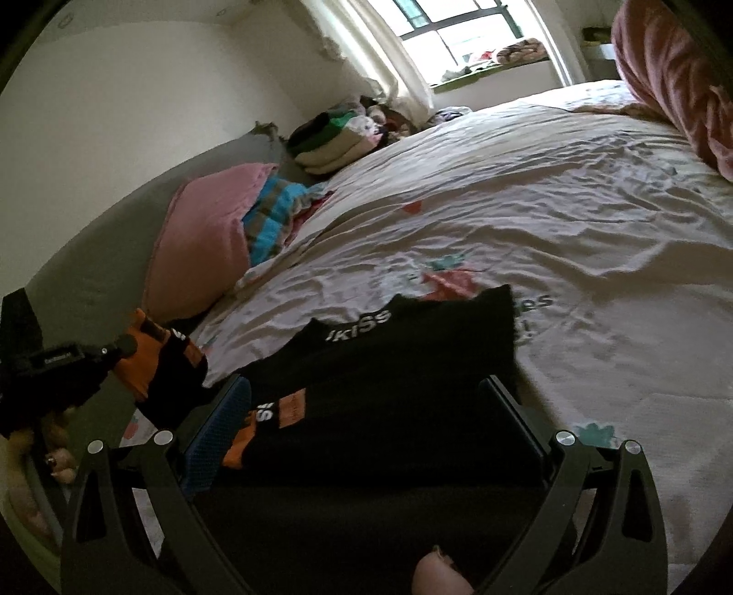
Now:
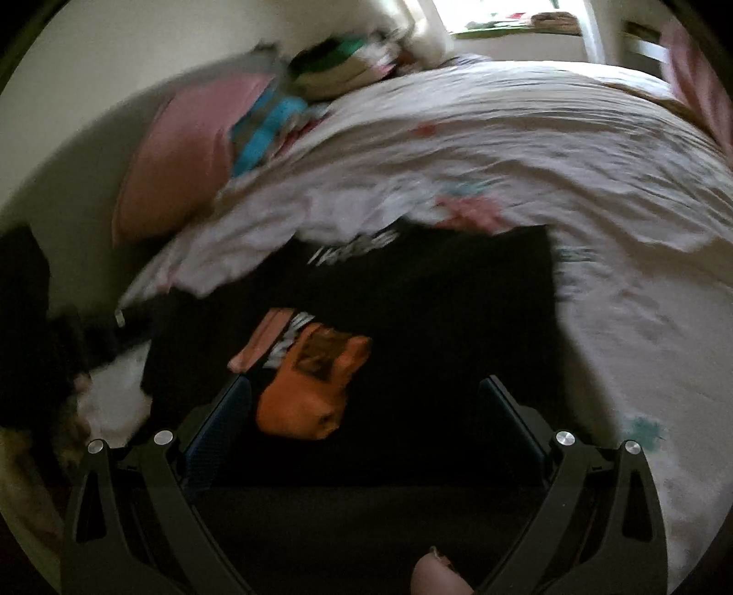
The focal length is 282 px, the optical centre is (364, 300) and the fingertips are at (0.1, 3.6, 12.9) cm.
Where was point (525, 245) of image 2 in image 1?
[492, 304]
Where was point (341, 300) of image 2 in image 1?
[352, 369]
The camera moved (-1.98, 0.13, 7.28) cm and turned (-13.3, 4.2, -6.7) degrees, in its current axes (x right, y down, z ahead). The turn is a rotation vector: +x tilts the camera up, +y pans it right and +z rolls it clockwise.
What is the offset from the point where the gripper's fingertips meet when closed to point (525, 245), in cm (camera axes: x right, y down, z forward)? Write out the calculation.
Same point in image 1: (492, 304)
Lens distortion: too large to triangulate
Depth by eye ≈ 19.1 cm
Right of the camera ≈ 12.6 cm
Down from the camera ≈ -4.3 cm
Offset = (right, down, depth) - fingertips = (12.6, -4.3, 19.1) - (0.1, 3.6, 12.9) = (12.5, -7.9, 6.2) cm
Is that point where the fingertips would close? no
